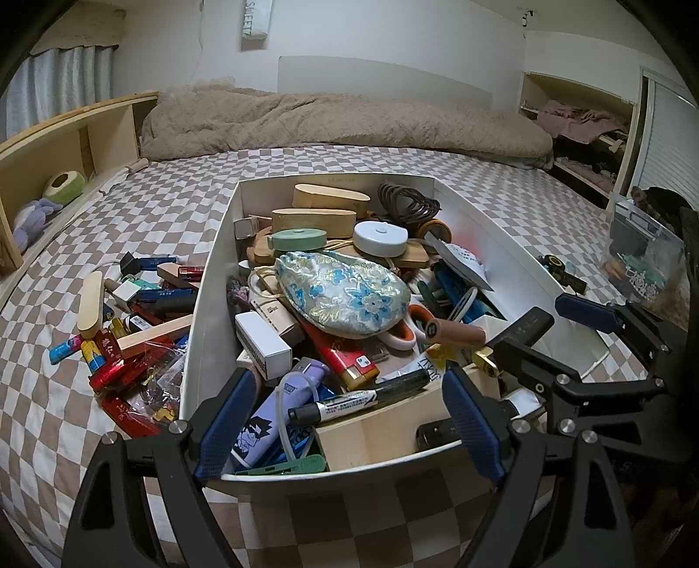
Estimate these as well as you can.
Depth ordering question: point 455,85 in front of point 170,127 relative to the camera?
No
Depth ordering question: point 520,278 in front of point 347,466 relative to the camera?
No
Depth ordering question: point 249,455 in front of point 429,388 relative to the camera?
Yes
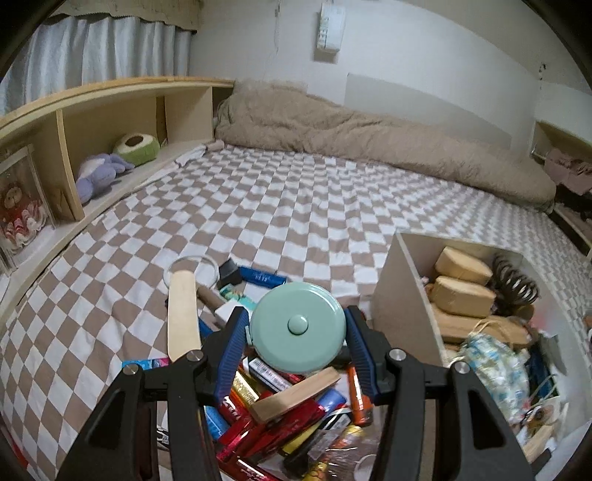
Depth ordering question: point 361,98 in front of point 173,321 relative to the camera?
No
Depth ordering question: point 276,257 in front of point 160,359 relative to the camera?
No
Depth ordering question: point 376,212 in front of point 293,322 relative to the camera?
No
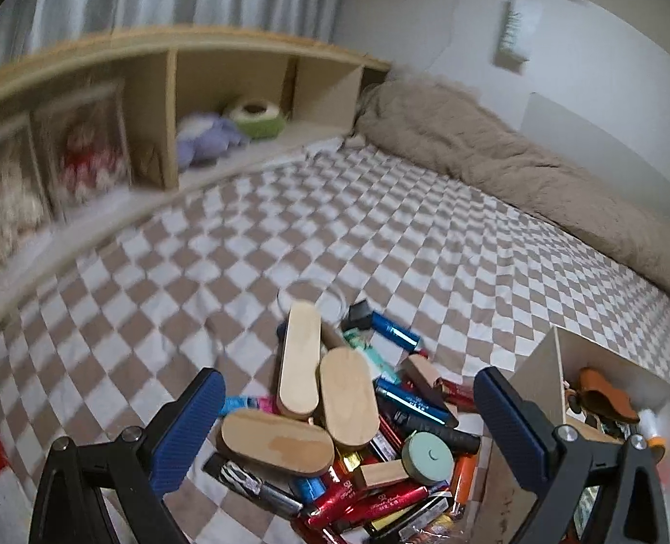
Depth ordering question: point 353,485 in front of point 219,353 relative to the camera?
Yes
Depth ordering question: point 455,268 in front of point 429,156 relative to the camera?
Yes
